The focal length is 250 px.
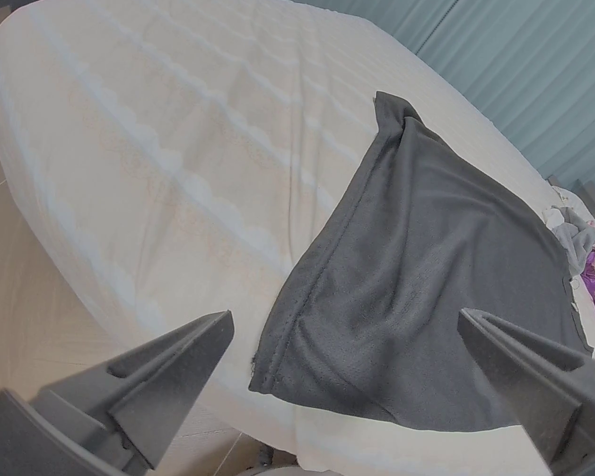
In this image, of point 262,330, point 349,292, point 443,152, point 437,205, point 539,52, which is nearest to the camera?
point 262,330

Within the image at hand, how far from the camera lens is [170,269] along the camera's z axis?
13.5 cm

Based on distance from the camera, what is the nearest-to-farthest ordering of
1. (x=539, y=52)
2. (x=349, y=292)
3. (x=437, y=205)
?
(x=349, y=292) < (x=437, y=205) < (x=539, y=52)

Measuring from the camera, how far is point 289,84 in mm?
267

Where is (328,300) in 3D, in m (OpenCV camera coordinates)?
(0.019, 0.040, 0.155)

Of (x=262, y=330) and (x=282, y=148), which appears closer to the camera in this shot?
(x=262, y=330)

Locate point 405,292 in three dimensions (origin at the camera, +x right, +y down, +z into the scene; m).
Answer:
(0.082, 0.045, 0.181)

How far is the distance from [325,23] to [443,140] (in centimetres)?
50.2

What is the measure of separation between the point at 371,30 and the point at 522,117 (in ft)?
3.728

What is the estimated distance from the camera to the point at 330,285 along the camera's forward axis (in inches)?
6.32

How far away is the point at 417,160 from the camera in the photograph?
0.292 meters

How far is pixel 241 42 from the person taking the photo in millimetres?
276

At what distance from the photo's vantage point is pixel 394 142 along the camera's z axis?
0.954 ft

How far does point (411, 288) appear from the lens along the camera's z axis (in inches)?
7.32

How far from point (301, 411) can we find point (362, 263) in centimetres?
10.5

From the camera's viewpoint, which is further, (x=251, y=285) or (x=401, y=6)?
(x=401, y=6)

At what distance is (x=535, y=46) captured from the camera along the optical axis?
0.711 m

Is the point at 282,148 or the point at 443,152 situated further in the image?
the point at 443,152

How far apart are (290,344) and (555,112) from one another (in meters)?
1.927

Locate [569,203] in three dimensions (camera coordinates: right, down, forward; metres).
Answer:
(1.500, -0.122, 0.851)

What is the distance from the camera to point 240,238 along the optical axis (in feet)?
0.516

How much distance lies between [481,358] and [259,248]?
0.429ft

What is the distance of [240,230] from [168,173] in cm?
6.2
